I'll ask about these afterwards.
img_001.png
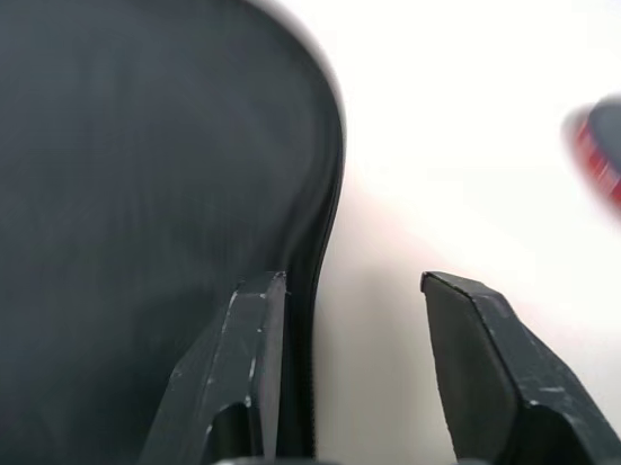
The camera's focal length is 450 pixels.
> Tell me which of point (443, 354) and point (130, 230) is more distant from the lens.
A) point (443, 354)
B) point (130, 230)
B) point (130, 230)
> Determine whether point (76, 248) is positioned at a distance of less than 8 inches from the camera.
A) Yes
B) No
A) Yes
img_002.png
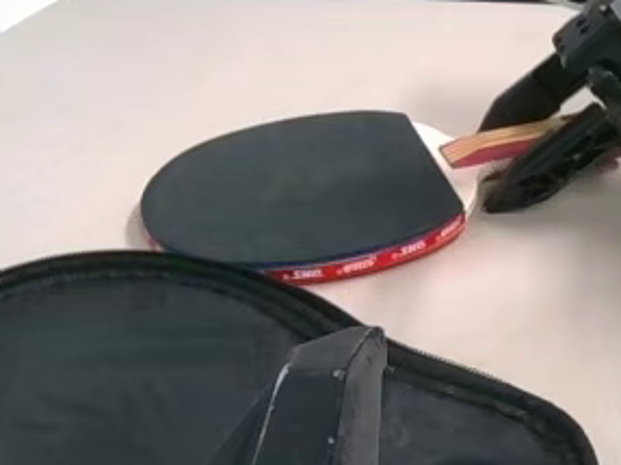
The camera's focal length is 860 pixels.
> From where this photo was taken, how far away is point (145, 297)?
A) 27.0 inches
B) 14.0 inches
B) 14.0 inches
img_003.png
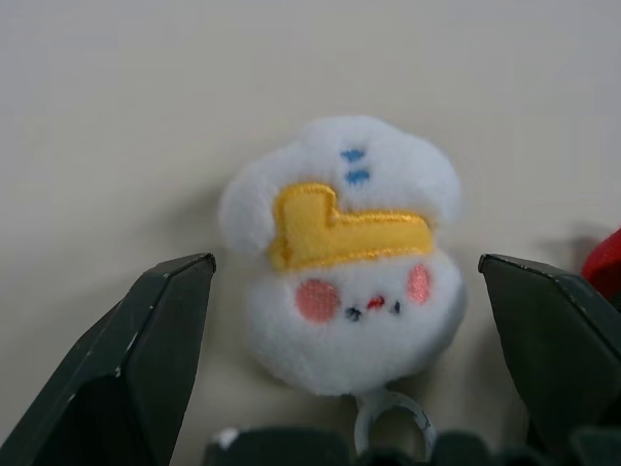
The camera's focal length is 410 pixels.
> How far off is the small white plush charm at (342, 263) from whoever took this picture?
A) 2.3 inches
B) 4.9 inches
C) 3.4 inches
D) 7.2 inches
C) 3.4 inches
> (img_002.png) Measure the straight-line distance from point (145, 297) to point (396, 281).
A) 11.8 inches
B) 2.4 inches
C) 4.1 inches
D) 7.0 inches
C) 4.1 inches
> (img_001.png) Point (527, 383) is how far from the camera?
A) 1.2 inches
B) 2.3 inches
B) 2.3 inches
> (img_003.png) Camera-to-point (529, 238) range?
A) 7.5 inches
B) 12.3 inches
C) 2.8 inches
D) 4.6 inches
D) 4.6 inches
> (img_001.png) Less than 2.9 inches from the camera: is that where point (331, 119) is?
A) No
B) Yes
A) No
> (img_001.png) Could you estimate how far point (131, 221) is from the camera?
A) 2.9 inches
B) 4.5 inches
B) 4.5 inches
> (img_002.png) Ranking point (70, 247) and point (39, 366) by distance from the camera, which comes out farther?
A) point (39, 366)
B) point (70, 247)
B) point (70, 247)
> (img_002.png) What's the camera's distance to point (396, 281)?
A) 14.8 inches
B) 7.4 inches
A) 14.8 inches
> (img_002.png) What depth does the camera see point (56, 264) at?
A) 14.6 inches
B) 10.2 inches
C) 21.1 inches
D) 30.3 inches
A) 14.6 inches
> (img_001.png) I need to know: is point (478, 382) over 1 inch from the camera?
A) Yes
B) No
A) Yes
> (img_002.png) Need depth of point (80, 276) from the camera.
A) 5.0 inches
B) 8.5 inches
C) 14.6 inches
C) 14.6 inches
